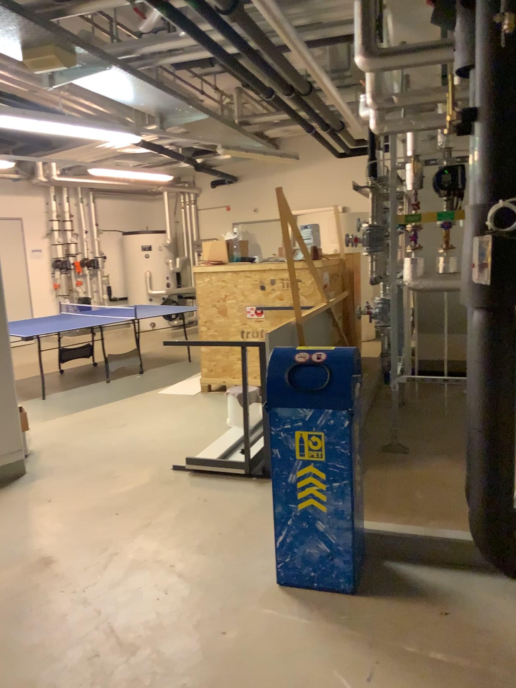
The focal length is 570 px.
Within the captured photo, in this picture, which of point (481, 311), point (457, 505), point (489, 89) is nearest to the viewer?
point (489, 89)

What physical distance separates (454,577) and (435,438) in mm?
1835

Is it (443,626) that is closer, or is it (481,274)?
(481,274)

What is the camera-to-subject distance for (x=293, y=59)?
3.81 metres

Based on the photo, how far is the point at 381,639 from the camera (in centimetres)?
222

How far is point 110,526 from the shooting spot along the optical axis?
3.20 meters

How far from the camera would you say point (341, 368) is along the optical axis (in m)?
2.42

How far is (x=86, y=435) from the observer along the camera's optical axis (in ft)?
15.7

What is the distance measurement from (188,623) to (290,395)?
104 centimetres

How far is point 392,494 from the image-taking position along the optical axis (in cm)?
344

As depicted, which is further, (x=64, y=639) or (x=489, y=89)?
(x=64, y=639)

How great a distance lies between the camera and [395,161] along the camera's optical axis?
12.2 feet

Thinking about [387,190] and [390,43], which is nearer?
[390,43]

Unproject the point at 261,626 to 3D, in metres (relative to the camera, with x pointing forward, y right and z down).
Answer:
(2.33, 0.02, 1.19)

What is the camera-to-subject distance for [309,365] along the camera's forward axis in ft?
8.04

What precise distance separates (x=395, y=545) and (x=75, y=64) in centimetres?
372

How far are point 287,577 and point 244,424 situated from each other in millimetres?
1784

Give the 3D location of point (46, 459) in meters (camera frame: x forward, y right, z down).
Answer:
(4.27, -1.59, 0.93)

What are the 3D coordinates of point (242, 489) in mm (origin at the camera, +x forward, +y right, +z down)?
(3680, -97, 989)

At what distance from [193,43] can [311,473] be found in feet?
10.7

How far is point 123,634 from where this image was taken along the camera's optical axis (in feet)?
7.59

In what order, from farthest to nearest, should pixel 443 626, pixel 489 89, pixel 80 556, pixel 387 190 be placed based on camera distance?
1. pixel 387 190
2. pixel 80 556
3. pixel 443 626
4. pixel 489 89

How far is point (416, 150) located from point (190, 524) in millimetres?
2653
